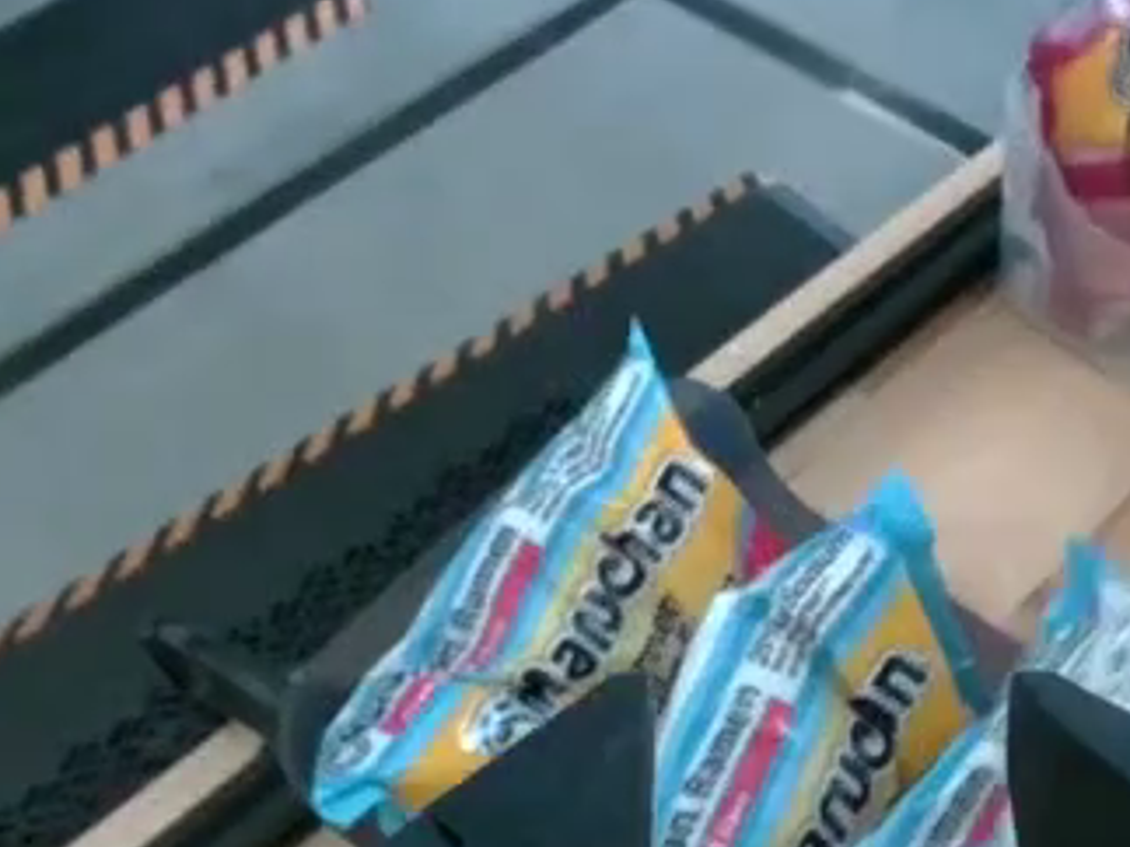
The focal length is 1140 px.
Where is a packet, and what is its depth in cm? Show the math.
Position in the image: (599, 554)
Edge pixels: (387, 825), (697, 450)
Span in the image = √((697 - 387)² + (825 - 450)²) = 487 px
True span ≈ 10.7 cm
Distance = focal length × true span / span in the image = 1140 × 10.7 / 487 = 25.0 cm
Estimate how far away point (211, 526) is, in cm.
139.9
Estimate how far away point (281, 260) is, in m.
1.666
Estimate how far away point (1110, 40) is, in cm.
34.4
